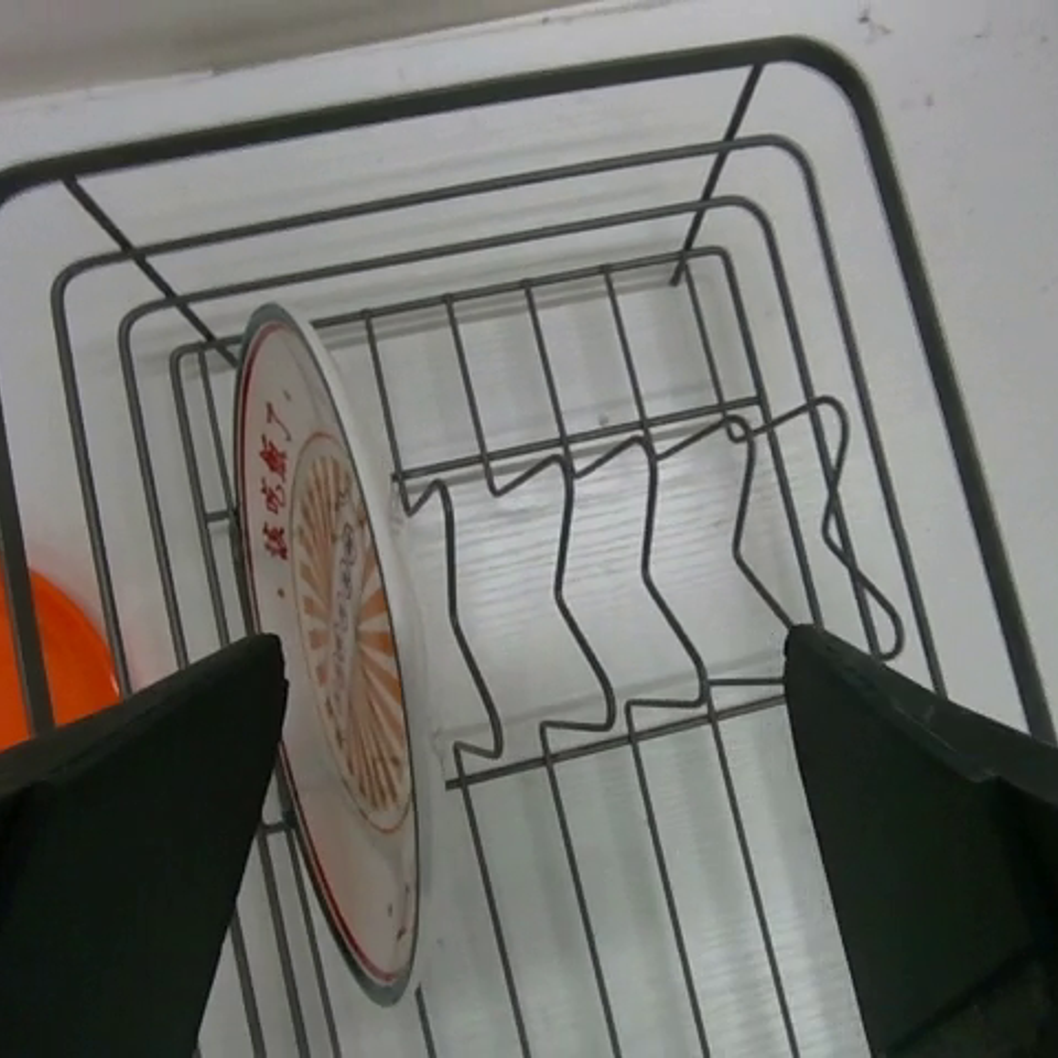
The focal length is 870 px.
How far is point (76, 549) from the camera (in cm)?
32.0
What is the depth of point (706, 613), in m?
0.34
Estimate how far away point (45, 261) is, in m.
0.33
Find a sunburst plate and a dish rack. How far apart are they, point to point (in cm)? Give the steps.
Sunburst plate: at (329, 662), depth ≈ 25.6 cm
Dish rack: at (891, 331), depth ≈ 35.5 cm
Gap in the image plane ≈ 23.6 cm
Depth gap = 35.5 - 25.6 = 9.9 cm
Total distance = √(gap in the image plane² + depth gap²) = √(23.6² + 9.9²) = 25.6 cm
